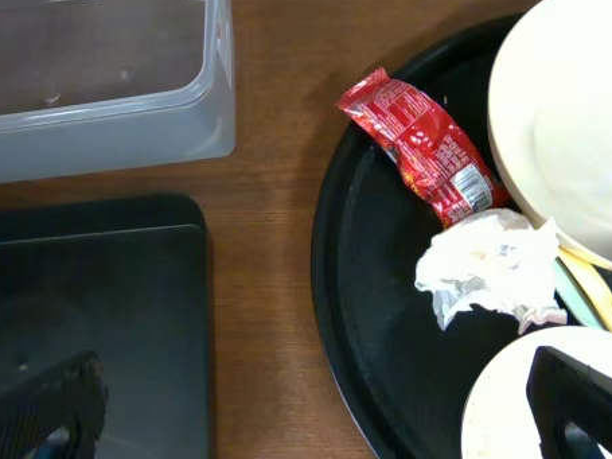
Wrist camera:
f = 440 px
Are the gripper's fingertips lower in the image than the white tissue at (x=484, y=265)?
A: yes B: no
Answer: A
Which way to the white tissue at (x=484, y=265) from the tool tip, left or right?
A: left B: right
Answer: B
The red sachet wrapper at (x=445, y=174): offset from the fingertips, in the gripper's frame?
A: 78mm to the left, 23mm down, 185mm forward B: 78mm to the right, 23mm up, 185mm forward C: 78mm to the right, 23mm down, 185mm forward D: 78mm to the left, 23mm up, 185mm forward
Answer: C
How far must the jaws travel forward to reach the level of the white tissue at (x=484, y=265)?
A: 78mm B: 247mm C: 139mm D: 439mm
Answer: C
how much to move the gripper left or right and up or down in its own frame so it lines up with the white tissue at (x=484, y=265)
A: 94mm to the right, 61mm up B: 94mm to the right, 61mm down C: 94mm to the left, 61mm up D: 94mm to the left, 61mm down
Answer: B
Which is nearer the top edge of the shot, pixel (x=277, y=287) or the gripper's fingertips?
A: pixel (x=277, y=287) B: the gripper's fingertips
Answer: A
